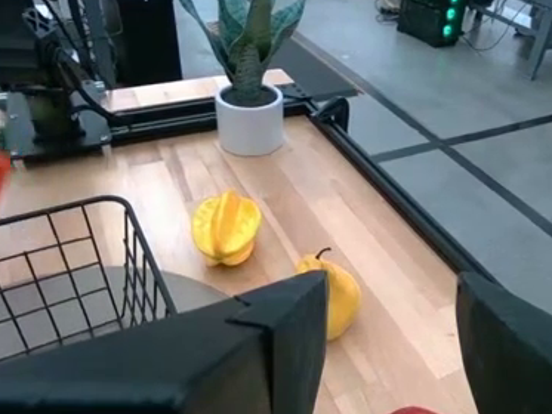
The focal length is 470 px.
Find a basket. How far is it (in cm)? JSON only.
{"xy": [86, 293], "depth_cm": 42.7}
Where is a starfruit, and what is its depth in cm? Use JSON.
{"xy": [228, 218], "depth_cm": 50.0}
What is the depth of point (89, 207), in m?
0.571
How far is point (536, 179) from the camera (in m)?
2.406
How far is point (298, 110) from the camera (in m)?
0.789
